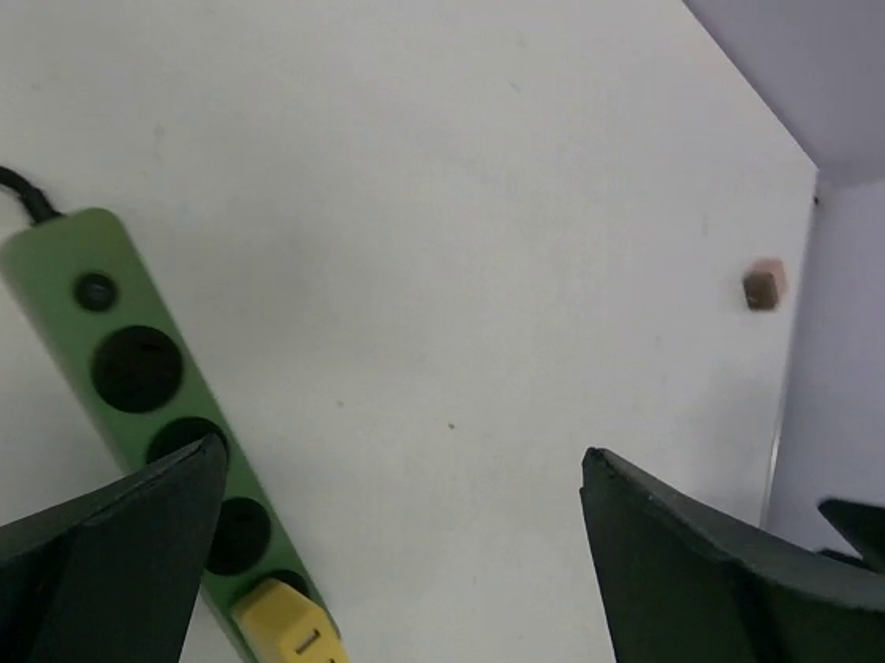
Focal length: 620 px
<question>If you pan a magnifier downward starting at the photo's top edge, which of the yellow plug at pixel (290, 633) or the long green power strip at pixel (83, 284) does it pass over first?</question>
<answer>The long green power strip</answer>
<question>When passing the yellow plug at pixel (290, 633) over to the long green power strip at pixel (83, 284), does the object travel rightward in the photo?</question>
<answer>No</answer>
